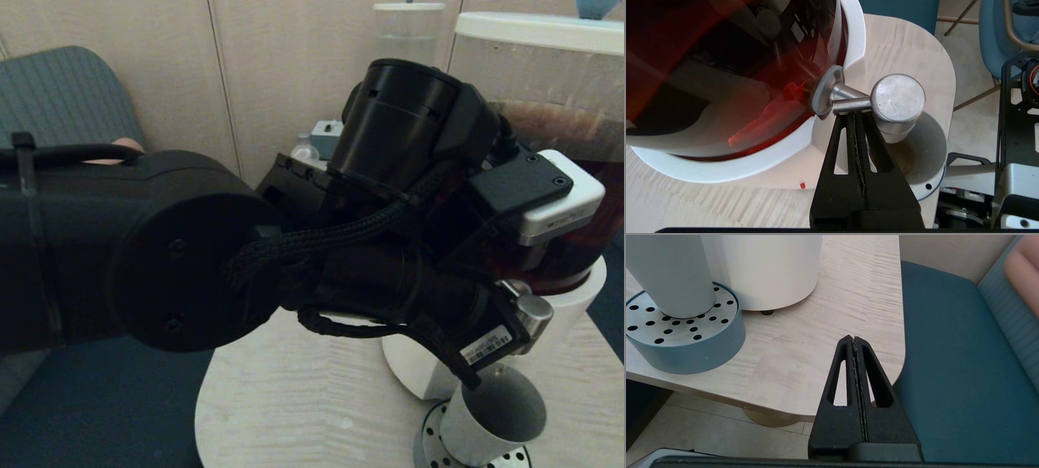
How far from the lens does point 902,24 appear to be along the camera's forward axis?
0.41 meters

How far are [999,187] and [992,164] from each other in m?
0.51

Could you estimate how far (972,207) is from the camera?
797 mm

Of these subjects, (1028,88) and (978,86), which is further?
(978,86)

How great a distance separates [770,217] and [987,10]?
39.42 inches

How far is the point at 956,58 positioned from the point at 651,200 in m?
1.38

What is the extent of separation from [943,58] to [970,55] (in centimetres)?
97.9

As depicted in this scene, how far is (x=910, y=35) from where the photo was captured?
15.89 inches

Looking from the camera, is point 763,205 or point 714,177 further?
point 763,205

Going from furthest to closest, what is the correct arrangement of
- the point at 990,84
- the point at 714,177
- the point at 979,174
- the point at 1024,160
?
1. the point at 990,84
2. the point at 979,174
3. the point at 1024,160
4. the point at 714,177

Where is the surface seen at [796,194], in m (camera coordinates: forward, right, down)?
(0.362, -0.063, 0.129)

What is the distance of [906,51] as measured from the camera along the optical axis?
0.40 meters

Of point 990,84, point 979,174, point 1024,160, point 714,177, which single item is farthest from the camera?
point 990,84

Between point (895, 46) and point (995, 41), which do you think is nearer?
point (895, 46)

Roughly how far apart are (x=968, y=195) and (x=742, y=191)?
0.83 meters

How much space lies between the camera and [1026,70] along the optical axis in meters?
0.39

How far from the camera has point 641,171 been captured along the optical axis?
0.43m

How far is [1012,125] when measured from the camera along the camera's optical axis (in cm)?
37.9

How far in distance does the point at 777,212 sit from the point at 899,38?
392 millimetres

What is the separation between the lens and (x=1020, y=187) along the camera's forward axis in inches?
13.19

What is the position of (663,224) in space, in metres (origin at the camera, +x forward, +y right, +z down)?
(0.386, -0.316, 0.193)

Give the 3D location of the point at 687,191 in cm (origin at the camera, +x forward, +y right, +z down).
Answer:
(40.1, -28.1, 13.7)

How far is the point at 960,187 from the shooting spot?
77.2cm
